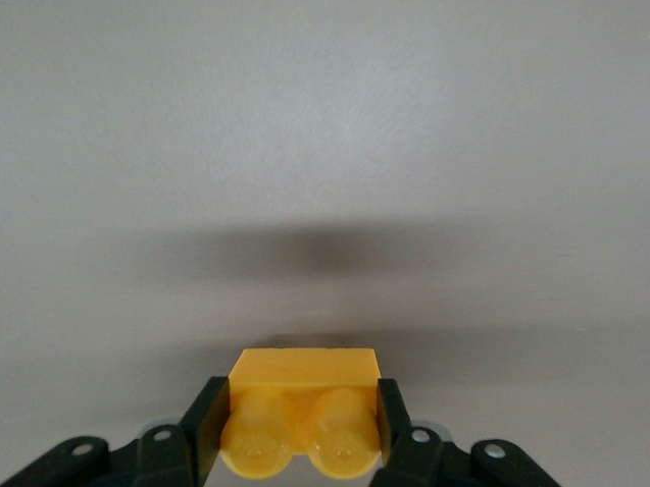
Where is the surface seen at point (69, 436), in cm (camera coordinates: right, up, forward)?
(-14.7, -11.2, 22.6)

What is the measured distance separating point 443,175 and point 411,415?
137 millimetres

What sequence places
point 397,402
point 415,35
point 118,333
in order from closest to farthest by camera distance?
point 397,402 → point 415,35 → point 118,333

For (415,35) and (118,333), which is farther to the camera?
(118,333)

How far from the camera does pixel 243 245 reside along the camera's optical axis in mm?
209

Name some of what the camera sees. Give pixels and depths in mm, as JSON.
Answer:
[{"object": "block", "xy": [303, 378], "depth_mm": 150}]

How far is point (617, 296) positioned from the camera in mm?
215

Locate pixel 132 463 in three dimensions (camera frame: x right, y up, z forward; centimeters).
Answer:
(-5.3, -6.0, 10.7)

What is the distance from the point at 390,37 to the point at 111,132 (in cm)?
14.6

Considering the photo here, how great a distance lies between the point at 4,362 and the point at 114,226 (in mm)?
103

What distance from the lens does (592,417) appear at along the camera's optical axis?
0.23 m

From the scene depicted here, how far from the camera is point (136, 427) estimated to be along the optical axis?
0.23 metres

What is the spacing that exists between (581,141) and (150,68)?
0.719 feet

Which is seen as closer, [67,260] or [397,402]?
[397,402]

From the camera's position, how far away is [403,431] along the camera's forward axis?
11.6 centimetres

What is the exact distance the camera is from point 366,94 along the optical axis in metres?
0.20

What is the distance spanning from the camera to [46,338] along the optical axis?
21.7 centimetres

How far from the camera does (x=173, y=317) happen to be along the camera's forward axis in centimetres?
21.5
